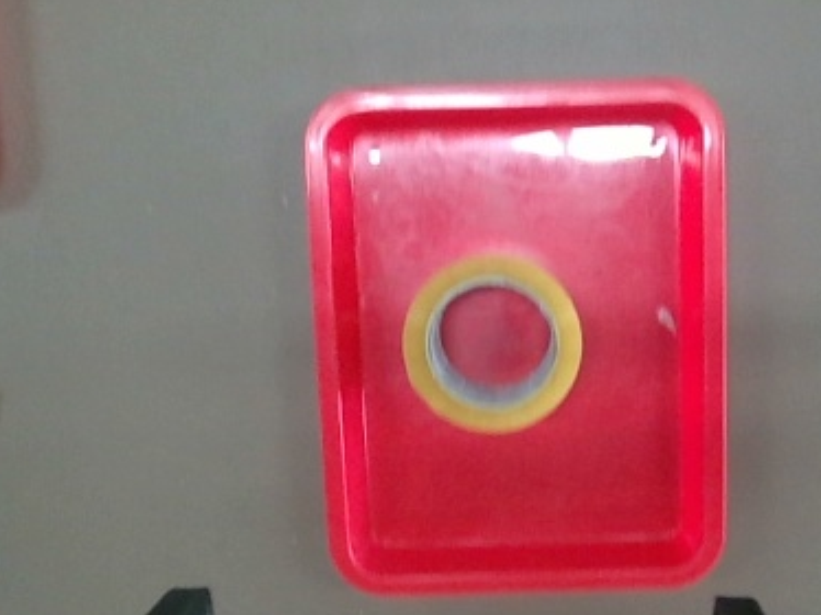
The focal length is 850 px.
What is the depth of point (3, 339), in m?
0.585
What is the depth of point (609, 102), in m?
0.537
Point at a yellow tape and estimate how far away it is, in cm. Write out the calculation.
Position in the image: (464, 403)
Endpoints: (430, 280), (556, 406)
Span in pixels = √((556 − 430)² + (406 − 280)²) = 178 px
Physical span ≈ 11.1 cm
Distance from the camera = focal length × physical span ÷ span in pixels = 850 × 11.1 ÷ 178 = 53.0 cm
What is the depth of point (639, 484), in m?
0.595
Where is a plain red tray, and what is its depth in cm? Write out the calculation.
Position in the image: (591, 183)
Endpoints: (512, 87), (531, 587)
Span in pixels = √((531 − 512)² + (587 − 87)²) = 500 px
Physical span ≈ 33.2 cm
Distance from the camera = focal length × physical span ÷ span in pixels = 850 × 33.2 ÷ 500 = 56.4 cm
